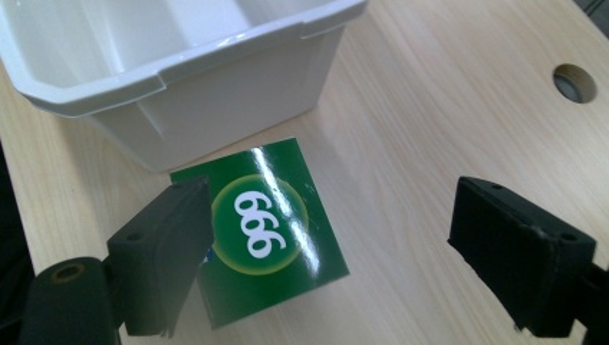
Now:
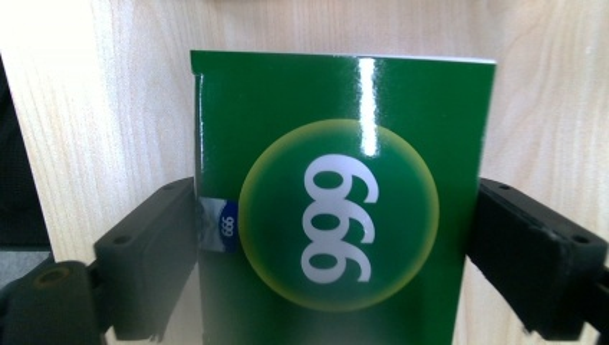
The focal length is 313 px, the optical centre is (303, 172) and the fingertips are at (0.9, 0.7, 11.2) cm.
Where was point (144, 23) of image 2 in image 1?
[127, 197]
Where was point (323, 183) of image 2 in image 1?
[244, 206]
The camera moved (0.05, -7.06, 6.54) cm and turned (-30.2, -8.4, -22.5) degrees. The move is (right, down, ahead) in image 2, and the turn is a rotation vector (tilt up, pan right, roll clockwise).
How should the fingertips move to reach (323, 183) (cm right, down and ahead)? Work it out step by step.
Match in image 1: (244, 206)
Lens distortion: small
With the camera's turn undone = (244, 206) rotated by (30.2, 8.4, 22.5) degrees = (312, 19)
Shift in y = 19 - 183 = -164 px
Pixels from centre = 19 - 172 = -153 px
Depth = (focal length · move down - pixels from centre · move ahead) / shift = (313 · (-7.06) - (-153) · 6.54) / (-164) = (-2209.78 - (-1000.62)) / (-164) = -1209.16 / (-164) = 7.4 cm
Right of the camera = (x - centre x) · depth / focal length = (323 - 303) · 7.4 / 313 = 0.5 cm
Down from the camera = (y - centre y) · depth / focal length = (183 - 172) · 7.4 / 313 = 0.3 cm
From the fingertips = (right, down, depth) - fingertips = (0.5, 0.3, 7.4) - (0.9, 0.7, 11.2) = (-0.4, -0.4, -3.8) cm
Between the fingers? maybe
